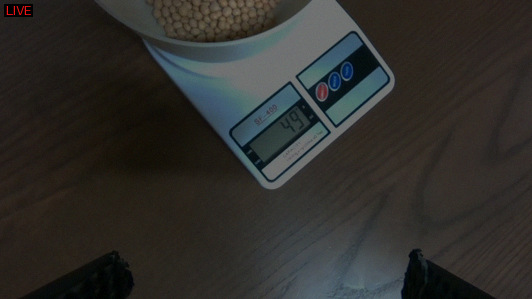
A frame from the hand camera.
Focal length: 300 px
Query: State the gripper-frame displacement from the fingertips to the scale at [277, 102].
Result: 0.6 cm right, 1.0 cm up, 17.8 cm forward
